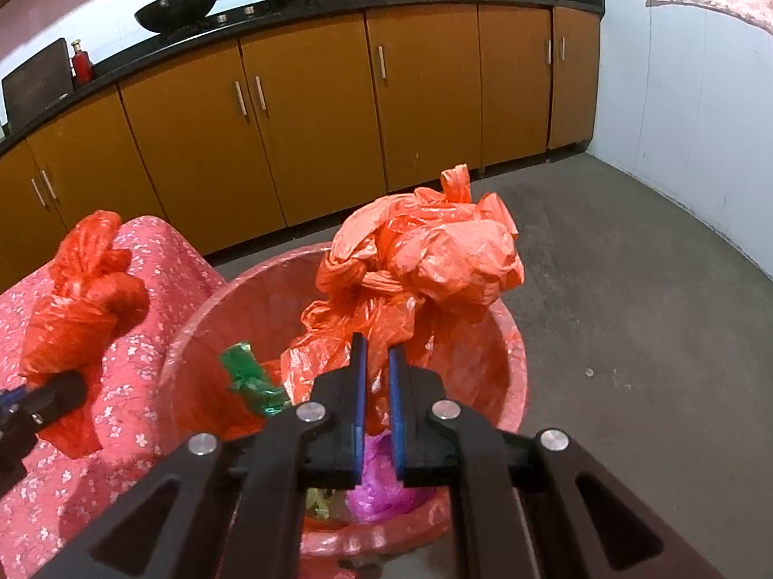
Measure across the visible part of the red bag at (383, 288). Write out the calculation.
Physical size ≈ 5.7 cm
Endpoints: (332, 241), (442, 343)
Size in the image = √((442 - 332)² + (343 - 241)²) = 150 px
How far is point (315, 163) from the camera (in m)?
1.087
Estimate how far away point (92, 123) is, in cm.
71.4
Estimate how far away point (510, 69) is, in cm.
112.2
